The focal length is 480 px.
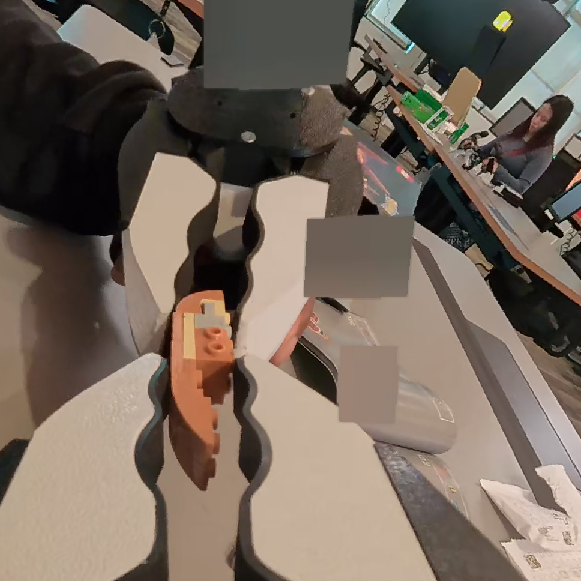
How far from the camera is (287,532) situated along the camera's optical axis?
71 mm

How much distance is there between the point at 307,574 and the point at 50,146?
31.3 cm

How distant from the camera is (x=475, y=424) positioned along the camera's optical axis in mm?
514

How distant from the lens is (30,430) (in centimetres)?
20.2

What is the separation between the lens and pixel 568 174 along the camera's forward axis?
372.1cm

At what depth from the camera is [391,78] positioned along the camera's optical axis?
4578mm

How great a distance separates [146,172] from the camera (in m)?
0.19

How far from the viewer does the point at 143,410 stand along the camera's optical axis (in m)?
0.10

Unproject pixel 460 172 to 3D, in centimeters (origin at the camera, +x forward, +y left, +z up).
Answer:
(309.8, -88.3, 58.1)

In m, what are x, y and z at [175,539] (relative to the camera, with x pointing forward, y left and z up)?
(0.207, 0.055, -0.120)

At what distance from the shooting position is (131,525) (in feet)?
0.22

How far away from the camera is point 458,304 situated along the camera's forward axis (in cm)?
77.5

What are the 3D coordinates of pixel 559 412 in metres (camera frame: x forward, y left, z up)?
(0.701, -0.350, -0.175)
